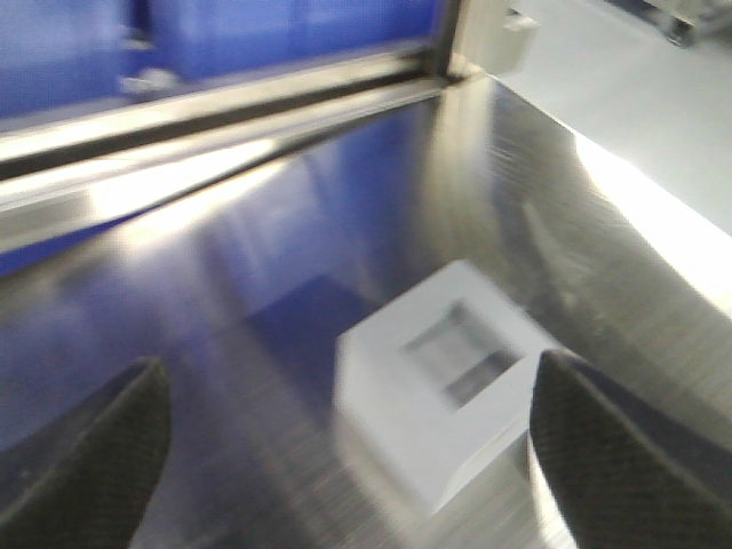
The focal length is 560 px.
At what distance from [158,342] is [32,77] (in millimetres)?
240

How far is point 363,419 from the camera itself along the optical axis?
347 mm

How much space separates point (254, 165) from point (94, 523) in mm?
455

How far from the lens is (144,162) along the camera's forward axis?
1.548 feet

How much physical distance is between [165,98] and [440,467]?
373mm

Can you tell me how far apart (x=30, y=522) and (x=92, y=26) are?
465 millimetres

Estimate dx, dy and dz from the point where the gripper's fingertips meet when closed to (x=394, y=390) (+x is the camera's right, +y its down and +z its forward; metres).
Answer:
(0.020, 0.043, 0.174)

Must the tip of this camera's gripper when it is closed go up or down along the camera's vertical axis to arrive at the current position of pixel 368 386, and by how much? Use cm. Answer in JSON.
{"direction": "down", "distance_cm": 4.7}

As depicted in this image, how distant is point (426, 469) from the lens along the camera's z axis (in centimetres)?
30.0

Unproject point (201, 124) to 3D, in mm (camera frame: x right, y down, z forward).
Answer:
(-136, -112, 506)

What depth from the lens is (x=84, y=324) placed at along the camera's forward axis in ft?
1.303

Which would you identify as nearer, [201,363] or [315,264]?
[201,363]

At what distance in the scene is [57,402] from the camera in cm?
35.9

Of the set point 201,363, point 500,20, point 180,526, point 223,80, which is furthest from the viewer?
point 500,20

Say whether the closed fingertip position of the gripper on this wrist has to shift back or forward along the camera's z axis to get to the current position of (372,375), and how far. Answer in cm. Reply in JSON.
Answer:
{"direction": "forward", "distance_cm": 18.6}

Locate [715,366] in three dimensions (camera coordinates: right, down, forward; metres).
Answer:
(0.250, 0.081, 0.395)

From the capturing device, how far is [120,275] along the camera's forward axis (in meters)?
0.429

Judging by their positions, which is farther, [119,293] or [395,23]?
[395,23]

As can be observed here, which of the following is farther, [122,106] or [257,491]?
[122,106]

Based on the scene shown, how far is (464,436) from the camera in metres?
0.279

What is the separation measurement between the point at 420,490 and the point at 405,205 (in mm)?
245

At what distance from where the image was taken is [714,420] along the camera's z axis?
1.207 feet

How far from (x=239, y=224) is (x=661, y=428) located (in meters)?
0.412

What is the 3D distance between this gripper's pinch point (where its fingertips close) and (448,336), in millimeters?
216

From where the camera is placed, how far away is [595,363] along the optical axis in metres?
0.393

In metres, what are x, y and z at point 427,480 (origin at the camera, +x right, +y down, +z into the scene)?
(0.039, 0.125, 0.306)

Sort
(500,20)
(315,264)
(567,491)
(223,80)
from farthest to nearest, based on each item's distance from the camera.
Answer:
(500,20) > (223,80) > (315,264) > (567,491)
